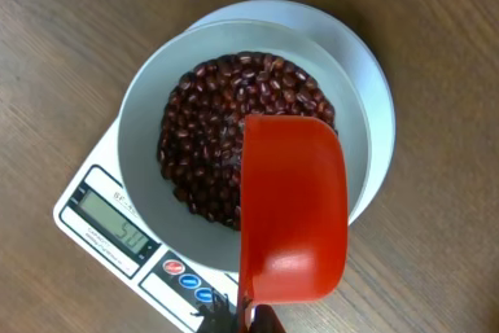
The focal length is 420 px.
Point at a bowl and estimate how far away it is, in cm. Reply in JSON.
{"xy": [204, 241], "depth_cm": 22.2}
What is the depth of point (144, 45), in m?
0.276
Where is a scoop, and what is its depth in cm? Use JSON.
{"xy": [293, 184], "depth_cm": 10.0}
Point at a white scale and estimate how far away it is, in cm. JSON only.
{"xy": [93, 214], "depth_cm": 28.6}
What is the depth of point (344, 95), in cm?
20.8
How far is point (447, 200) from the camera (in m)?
0.271
